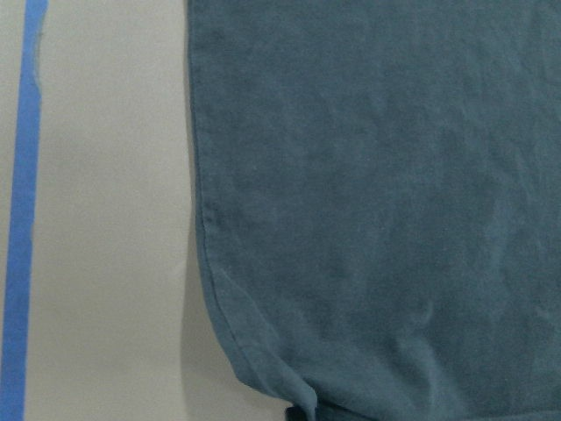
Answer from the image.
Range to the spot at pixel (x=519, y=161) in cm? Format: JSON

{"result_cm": 21.6}

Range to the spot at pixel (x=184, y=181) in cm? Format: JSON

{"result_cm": 18.9}

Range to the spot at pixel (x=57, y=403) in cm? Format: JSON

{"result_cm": 16.6}

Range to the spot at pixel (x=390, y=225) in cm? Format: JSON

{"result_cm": 19.9}

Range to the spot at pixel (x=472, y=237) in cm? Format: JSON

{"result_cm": 20.5}

